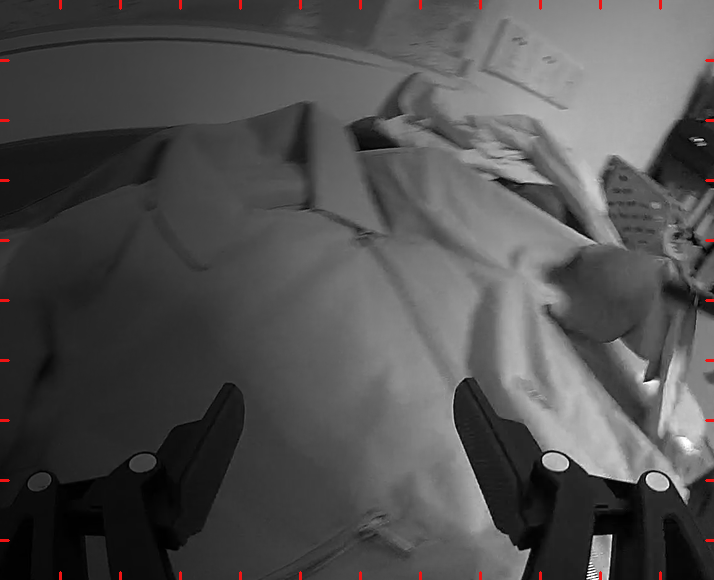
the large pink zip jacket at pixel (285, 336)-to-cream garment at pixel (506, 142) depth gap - 0.179 m
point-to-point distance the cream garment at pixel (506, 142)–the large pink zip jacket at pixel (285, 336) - 0.355 m
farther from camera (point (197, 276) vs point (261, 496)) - Point (197, 276)
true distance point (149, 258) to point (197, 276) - 0.040 m
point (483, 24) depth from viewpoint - 0.373 m
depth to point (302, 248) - 0.292 m
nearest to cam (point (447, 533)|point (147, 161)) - Point (447, 533)
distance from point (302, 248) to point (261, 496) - 0.186 m
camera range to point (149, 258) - 0.241 m
